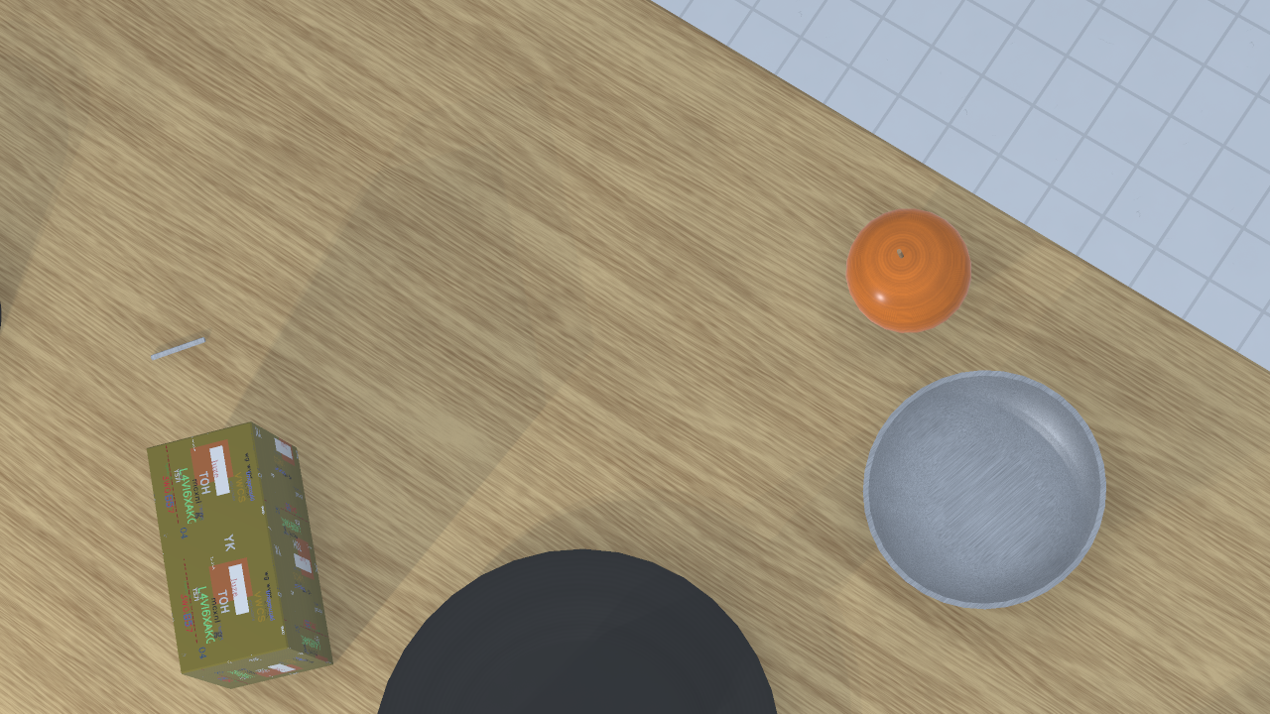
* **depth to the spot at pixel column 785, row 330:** 5.2 ft.
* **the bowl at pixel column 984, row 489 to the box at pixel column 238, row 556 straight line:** 1.4 ft.
